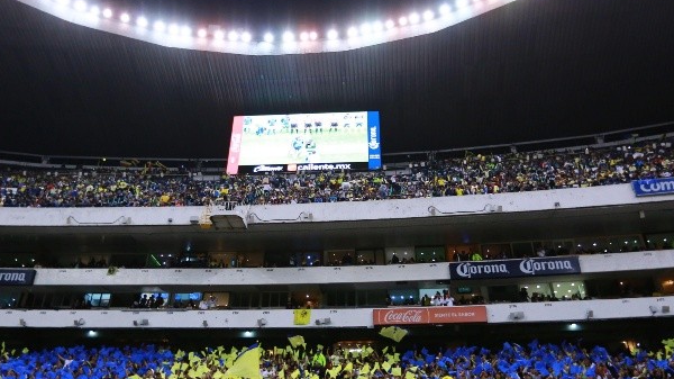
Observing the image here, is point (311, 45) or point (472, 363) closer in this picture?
point (472, 363)

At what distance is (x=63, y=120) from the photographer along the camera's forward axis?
121ft

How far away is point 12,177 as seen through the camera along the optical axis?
36.5 meters

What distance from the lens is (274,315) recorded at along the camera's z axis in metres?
28.7

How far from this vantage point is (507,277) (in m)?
28.1

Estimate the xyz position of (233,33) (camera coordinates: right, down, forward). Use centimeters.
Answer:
(-660, -990, 3283)

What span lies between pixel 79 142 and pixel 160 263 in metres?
12.6

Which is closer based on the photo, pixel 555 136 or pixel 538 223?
pixel 538 223

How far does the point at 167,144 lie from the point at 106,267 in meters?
10.7

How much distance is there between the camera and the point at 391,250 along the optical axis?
34425 mm

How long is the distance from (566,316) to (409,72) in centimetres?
1676

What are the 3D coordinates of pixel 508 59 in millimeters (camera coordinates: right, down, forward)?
(10141, -7718, 31005)

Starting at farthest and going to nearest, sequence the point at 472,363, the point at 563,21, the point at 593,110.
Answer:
the point at 593,110, the point at 563,21, the point at 472,363

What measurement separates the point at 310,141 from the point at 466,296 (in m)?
13.7

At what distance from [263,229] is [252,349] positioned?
53.2ft

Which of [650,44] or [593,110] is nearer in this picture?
[650,44]

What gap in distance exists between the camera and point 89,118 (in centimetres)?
3656

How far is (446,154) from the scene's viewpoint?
129ft

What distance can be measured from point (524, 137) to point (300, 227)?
18.5 metres

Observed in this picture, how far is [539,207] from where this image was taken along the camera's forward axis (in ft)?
90.3

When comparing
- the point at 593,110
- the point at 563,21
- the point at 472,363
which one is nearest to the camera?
the point at 472,363

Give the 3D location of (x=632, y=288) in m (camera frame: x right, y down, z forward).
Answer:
(17.25, 5.77, 30.41)

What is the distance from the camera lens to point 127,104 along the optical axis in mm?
35026
